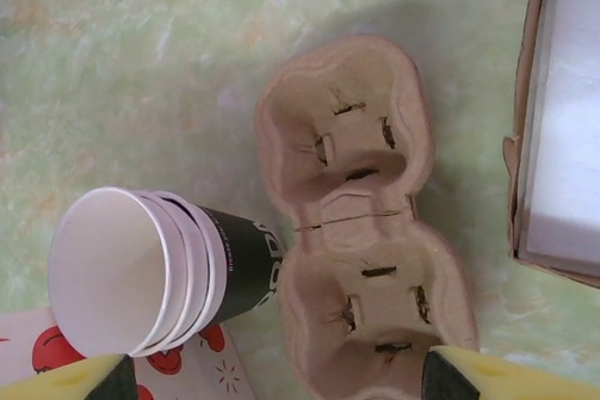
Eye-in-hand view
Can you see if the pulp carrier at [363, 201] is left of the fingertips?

Nope.

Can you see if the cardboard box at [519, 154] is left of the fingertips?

Nope.

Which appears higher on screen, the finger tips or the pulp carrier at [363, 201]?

In the camera image, the pulp carrier at [363, 201] appears higher than the finger tips.

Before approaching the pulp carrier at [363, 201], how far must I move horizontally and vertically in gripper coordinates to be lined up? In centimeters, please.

Go 5.0 centimeters to the right and 4.2 centimeters down.

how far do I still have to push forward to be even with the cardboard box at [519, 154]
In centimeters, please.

Around 15.0 centimeters to go.

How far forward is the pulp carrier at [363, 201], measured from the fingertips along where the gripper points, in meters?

Estimated 0.163 meters.

